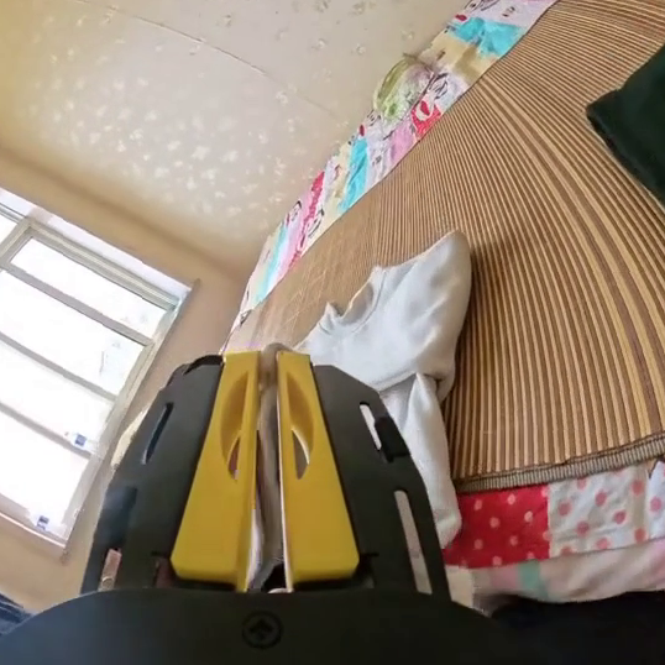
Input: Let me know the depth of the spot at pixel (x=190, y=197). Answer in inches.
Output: It's roughly 77.3 inches from the lens.
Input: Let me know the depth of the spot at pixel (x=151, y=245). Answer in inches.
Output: It's roughly 83.9 inches from the lens.
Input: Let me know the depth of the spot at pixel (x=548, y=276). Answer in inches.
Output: It's roughly 12.5 inches from the lens.
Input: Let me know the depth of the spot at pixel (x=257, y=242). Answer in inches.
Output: It's roughly 86.6 inches from the lens.
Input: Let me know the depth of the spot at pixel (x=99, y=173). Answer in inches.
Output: It's roughly 72.5 inches from the lens.
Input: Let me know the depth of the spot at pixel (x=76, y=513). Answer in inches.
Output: It's roughly 51.3 inches from the lens.
